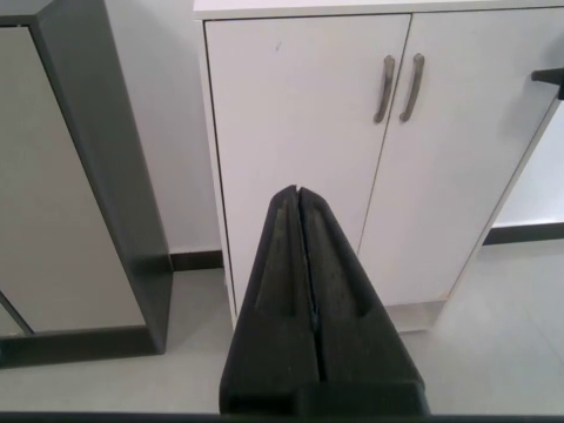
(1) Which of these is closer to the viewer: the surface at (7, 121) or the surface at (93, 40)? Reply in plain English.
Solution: The closer one is the surface at (7, 121).
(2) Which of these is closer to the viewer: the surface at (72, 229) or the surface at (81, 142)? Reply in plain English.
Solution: The closer one is the surface at (81, 142).
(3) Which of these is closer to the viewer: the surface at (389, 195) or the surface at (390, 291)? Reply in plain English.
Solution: The closer one is the surface at (389, 195).
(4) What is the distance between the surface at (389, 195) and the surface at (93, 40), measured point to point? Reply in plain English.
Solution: It comes to 55.3 centimetres.
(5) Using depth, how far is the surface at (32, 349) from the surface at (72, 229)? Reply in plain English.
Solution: ~48.0 centimetres
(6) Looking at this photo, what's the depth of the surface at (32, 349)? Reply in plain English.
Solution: Looks like 89.9 centimetres.
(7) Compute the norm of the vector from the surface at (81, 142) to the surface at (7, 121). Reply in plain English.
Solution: The distance is about 9.2 centimetres.
